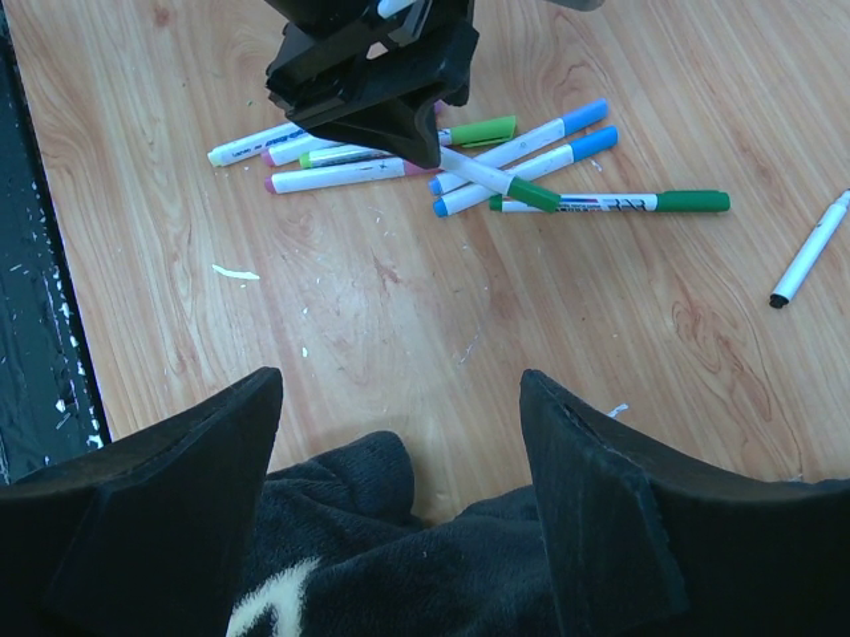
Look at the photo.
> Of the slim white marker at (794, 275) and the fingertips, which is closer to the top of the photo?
The slim white marker at (794, 275)
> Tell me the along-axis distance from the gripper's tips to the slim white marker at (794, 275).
About 13 cm
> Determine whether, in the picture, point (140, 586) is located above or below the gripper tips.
Below
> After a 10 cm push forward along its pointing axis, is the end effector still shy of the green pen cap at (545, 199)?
Yes
